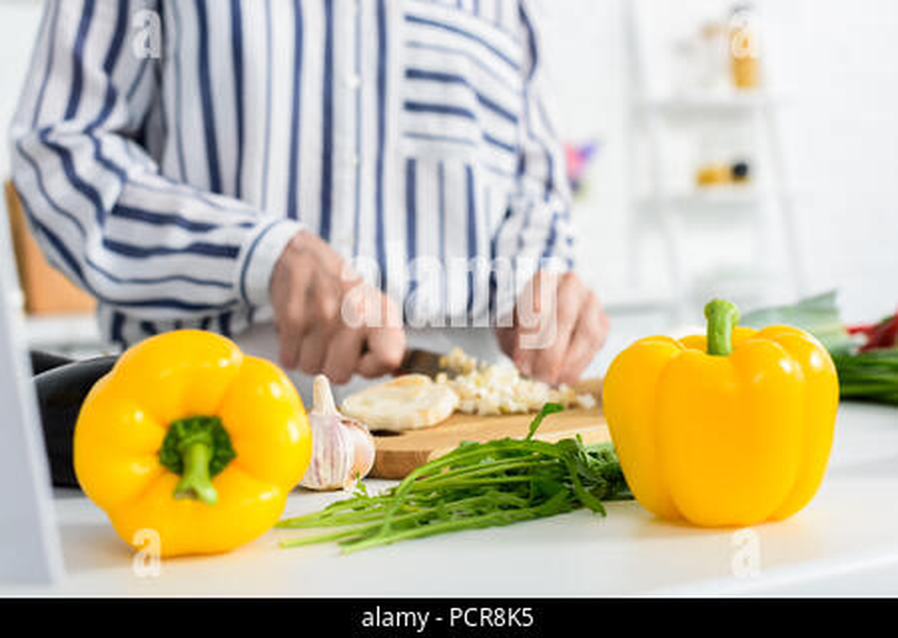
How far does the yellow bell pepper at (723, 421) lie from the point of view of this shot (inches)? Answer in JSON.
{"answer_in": 23.3}
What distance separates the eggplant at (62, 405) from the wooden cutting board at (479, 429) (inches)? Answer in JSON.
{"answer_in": 8.5}
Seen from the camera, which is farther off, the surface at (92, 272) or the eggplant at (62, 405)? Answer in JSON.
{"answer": "surface at (92, 272)"}
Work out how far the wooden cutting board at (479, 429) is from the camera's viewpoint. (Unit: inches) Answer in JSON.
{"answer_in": 31.5}
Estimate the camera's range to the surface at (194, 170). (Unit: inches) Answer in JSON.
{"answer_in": 42.1}
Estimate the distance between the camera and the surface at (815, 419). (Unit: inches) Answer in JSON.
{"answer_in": 23.8}
